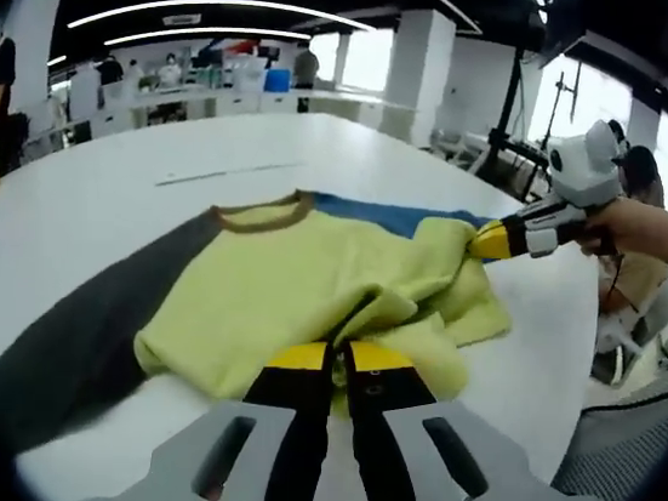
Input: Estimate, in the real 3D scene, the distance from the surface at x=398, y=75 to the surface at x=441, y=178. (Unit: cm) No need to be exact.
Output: approx 375 centimeters
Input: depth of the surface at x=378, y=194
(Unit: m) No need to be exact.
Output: 0.40 meters or so.
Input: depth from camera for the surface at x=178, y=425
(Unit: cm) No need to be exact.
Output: Somewhere near 11 centimeters.
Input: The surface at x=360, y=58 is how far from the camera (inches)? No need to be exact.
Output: Depth: 170 inches.
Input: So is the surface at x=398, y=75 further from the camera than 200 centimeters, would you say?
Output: Yes
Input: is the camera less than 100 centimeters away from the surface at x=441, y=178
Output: Yes
